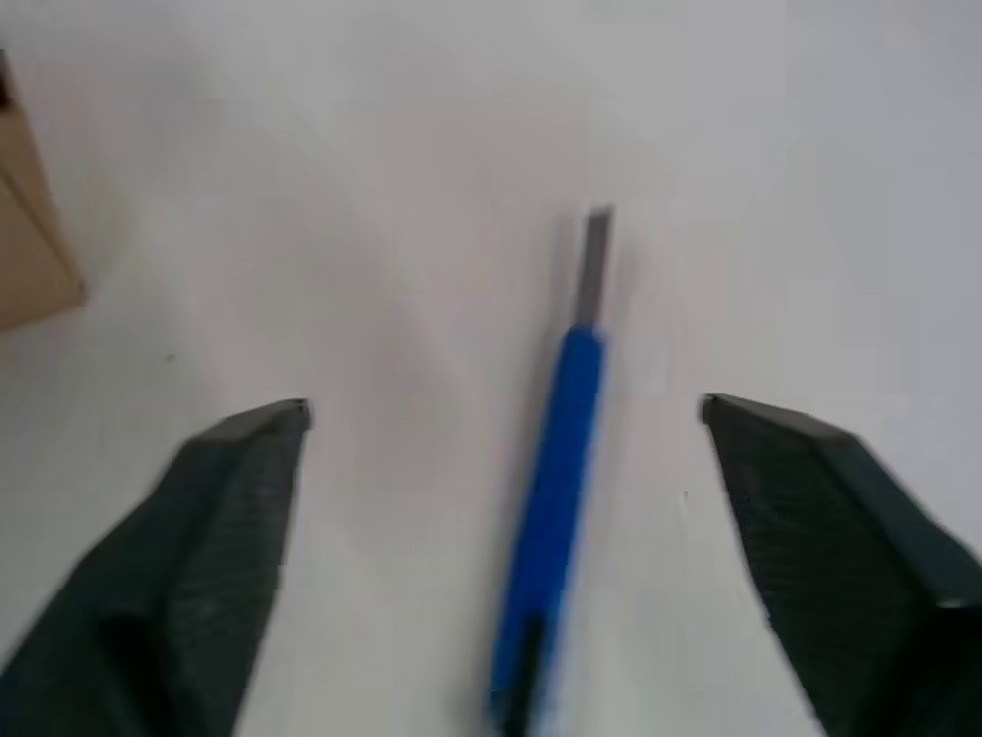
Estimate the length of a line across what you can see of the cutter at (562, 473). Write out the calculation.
True size ≈ 1.4 cm
Opposite edges: (533, 469), (586, 478)
Apparent size = sqrt((586 - 533)^2 + (478 - 469)^2) = 54 px
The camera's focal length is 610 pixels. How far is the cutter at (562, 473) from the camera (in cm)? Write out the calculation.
Distance = focal length * true size / apparent size = 610 * 1.4 / 54 = 15.8 cm
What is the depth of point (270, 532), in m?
0.082
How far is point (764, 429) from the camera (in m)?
0.083
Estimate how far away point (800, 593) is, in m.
0.074
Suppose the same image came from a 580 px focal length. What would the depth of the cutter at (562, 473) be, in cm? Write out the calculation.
Distance = focal length * true size / apparent size = 580 * 1.4 / 54 = 15.0 cm
